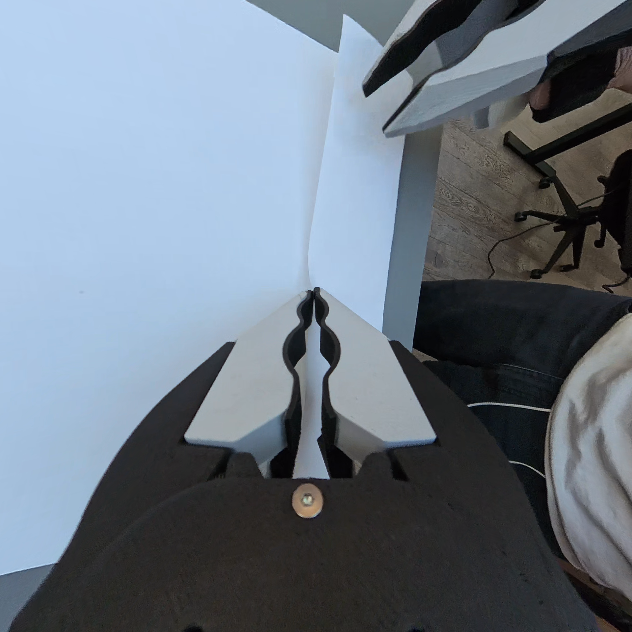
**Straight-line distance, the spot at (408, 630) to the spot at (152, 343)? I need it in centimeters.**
About 13.0 centimeters, straight-line.

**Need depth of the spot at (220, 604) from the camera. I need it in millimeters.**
That's 39 millimeters.

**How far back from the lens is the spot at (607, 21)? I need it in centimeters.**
9.5 centimeters or so.

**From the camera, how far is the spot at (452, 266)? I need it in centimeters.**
Its depth is about 145.1 centimeters.

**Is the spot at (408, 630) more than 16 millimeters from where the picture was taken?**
Yes.

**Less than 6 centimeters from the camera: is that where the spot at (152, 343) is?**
No.

